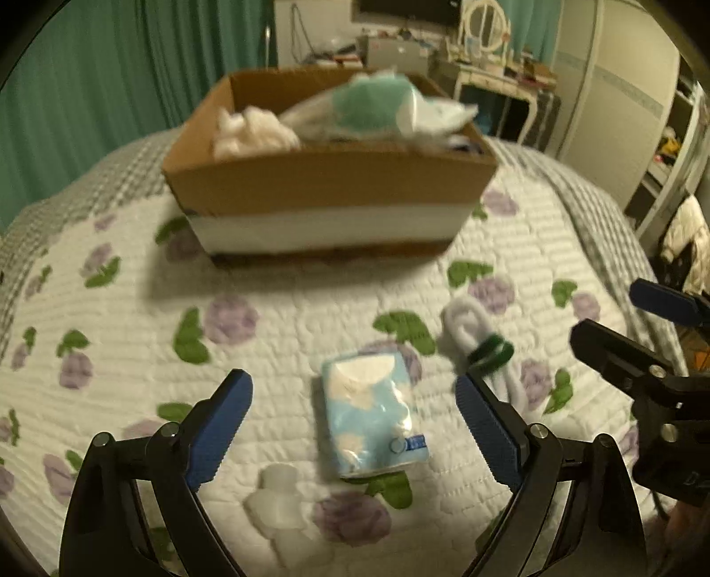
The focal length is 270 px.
[INFO] bed pixel: [133, 355]
[INFO] the box at [329, 195] vs the spot at [560, 190] nearer camera: box at [329, 195]
[INFO] packet position in the image: [373, 413]
[INFO] the spot at [368, 438] depth (from camera) (centimetres): 13.9
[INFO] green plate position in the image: can't see any green plate
